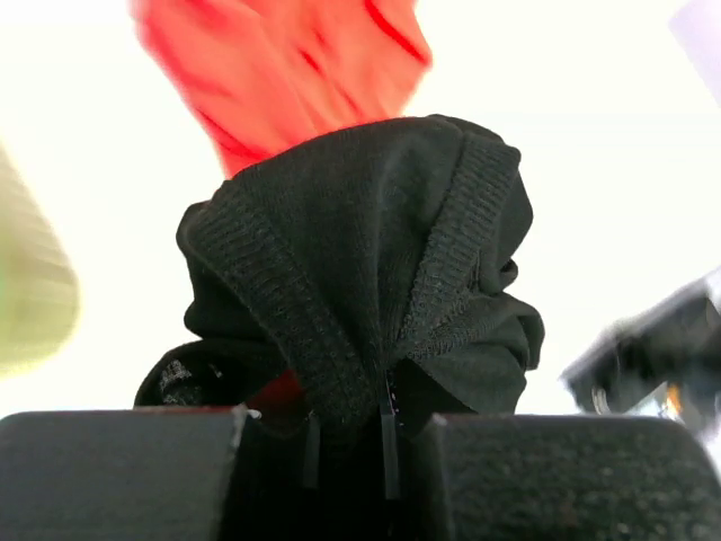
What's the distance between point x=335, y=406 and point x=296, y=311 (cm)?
2.0 cm.
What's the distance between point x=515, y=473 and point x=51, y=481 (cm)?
3.3 cm.
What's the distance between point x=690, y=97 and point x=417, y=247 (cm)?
65.0 cm.
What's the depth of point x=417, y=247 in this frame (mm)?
89 mm.
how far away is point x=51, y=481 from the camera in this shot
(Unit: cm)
3.1 cm.
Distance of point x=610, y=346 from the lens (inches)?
19.0 in.
